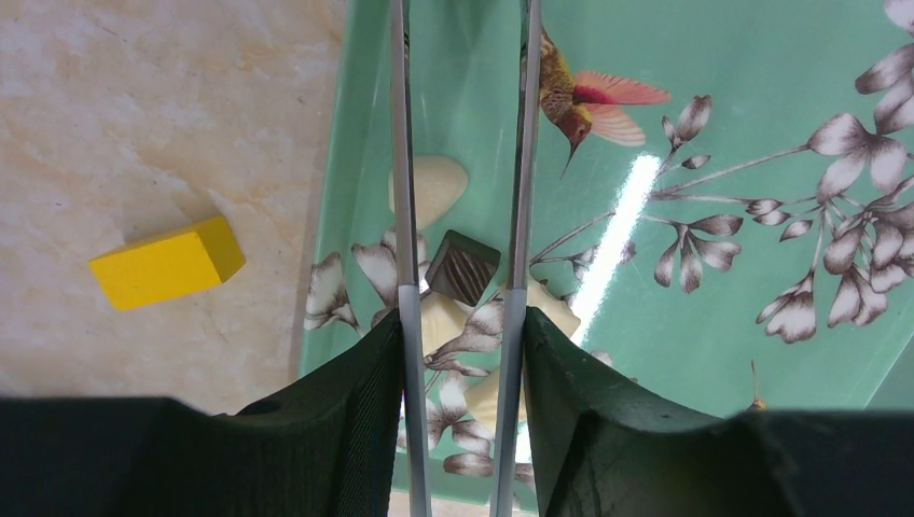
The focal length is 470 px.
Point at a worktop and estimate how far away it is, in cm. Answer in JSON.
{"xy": [140, 108], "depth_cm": 19.2}
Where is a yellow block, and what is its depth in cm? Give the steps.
Position in the image: (167, 262)
Endpoints: (158, 236), (177, 296)
Size in the image = √((177 - 158)² + (296 - 236)²) = 63 px
Physical size ≈ 2.7 cm
Distance from the camera = focal length · physical size / size in the image = 470 · 2.7 / 63 = 20.1 cm
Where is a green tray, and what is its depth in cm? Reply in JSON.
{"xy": [755, 248], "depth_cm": 21.4}
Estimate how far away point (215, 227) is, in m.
0.200
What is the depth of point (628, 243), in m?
0.212
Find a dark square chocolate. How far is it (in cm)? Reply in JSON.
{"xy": [464, 269], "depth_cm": 20.0}
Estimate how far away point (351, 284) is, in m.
0.218
